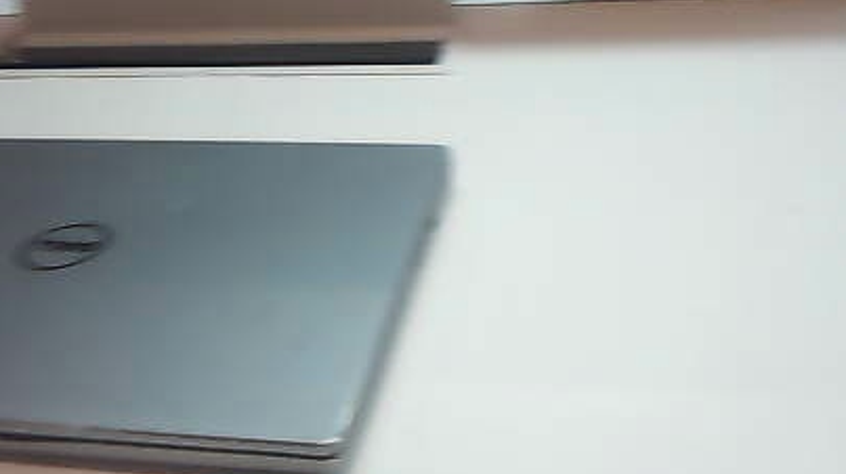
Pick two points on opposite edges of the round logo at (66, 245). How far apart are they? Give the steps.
True span ≈ 4.2 cm
Edge pixels: (17, 255), (111, 237)
Apparent span = √((111 - 17)² + (255 - 237)²) = 96 px
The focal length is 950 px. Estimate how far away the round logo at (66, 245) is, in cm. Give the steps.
Distance from the camera = focal length × true span / apparent span = 950 × 4.2 / 96 = 41.6 cm
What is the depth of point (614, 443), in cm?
33.2
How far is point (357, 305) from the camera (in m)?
0.382
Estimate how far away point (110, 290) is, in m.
0.404
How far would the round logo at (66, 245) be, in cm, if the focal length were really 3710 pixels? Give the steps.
Distance from the camera = focal length × true span / apparent span = 3710 × 4.2 / 96 = 162.3 cm
